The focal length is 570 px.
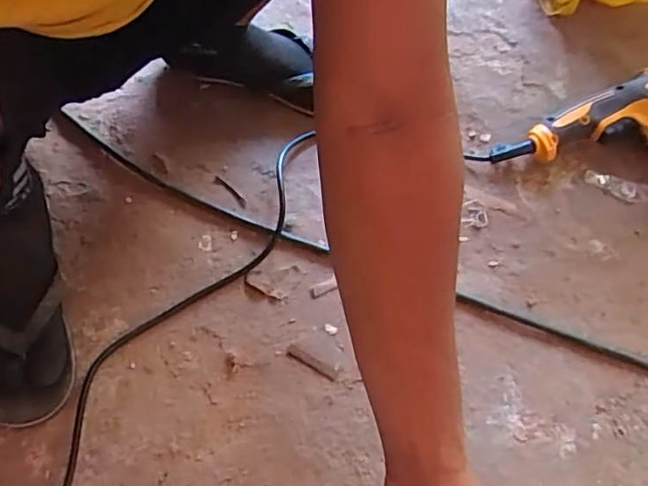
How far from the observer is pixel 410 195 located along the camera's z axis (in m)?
0.34

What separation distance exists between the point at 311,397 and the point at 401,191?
0.827ft

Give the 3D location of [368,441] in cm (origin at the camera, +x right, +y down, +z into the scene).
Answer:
(3.8, 17.4, 50.2)

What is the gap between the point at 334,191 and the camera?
14.79 inches

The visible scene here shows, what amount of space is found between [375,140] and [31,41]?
0.24 metres

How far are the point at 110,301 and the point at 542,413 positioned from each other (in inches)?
16.25

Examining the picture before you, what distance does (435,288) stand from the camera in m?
0.36

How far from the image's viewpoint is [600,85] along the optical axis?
2.301 ft

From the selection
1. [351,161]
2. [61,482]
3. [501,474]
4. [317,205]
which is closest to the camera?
[351,161]

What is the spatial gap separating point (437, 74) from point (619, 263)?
0.40 metres

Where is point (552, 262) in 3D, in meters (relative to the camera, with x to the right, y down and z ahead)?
(0.238, 0.020, 0.616)

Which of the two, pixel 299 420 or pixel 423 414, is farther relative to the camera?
pixel 299 420

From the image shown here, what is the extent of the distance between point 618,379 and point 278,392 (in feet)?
1.06

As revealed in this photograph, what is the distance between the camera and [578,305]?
0.59 meters

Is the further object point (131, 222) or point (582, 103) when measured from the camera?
point (582, 103)

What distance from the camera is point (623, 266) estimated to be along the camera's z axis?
0.62 metres

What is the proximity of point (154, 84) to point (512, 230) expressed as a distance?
441 millimetres

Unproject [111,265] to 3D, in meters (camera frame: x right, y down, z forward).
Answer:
(-0.210, 0.022, 0.551)

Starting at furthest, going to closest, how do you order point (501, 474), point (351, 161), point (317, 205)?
point (317, 205) > point (501, 474) > point (351, 161)

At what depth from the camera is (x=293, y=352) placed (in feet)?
1.75

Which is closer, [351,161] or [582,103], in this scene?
[351,161]

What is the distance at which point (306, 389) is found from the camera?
520mm

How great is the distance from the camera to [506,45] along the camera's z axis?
2.483 ft
